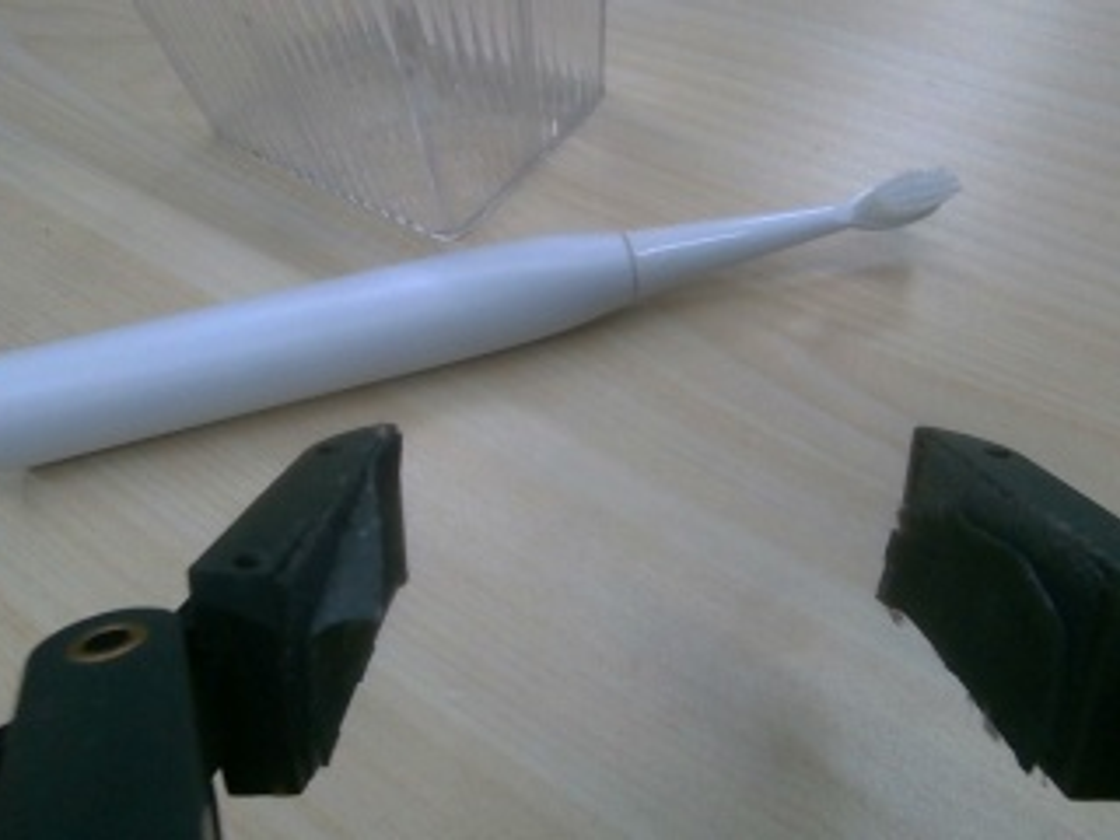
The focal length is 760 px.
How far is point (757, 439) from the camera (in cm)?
16.8
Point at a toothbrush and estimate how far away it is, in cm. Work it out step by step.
Location: (68, 397)
Endpoints: (442, 258), (464, 357)
Size in the image = sqrt((464 - 442)**2 + (357 - 258)**2) = 101 px
True size ~ 2.3 cm
Distance from the camera = focal length * true size / size in the image = 760 * 2.3 / 101 = 17.3 cm
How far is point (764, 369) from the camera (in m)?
0.177
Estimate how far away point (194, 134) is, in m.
0.236
